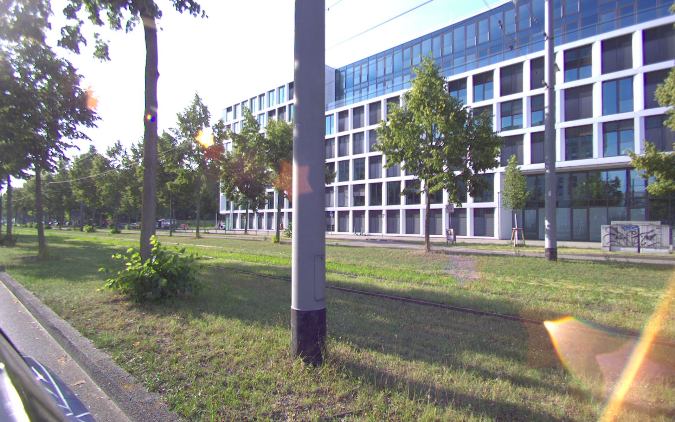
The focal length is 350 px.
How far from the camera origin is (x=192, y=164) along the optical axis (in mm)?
29285

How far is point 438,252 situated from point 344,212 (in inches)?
1347

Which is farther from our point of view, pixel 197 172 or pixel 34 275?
pixel 197 172

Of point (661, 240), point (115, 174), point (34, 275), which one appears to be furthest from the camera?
point (115, 174)

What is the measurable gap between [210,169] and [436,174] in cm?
1756

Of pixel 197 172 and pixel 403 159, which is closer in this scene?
pixel 403 159

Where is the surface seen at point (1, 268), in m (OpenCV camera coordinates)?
(-9.61, 1.66, 10.21)

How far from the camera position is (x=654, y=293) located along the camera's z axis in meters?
6.75

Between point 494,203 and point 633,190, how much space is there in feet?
35.3

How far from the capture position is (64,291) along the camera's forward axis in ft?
22.4

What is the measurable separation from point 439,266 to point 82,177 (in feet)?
174

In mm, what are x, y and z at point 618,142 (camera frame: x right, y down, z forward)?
(23586, -5405, 28923)

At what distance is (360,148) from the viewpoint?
46858 mm

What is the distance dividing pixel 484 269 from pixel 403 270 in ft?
8.18

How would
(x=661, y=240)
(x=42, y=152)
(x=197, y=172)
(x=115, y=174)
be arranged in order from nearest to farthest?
(x=42, y=152), (x=661, y=240), (x=197, y=172), (x=115, y=174)

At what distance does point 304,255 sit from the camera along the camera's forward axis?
1520 centimetres

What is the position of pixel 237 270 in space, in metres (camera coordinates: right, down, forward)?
(-2.79, 1.73, 10.32)

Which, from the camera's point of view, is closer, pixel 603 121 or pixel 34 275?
pixel 34 275

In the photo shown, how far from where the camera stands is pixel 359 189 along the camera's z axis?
154 ft

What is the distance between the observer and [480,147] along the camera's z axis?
44.0 ft

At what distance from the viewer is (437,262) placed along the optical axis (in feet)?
40.5

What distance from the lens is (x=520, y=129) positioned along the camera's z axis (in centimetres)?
3346

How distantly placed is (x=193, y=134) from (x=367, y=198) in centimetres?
2437
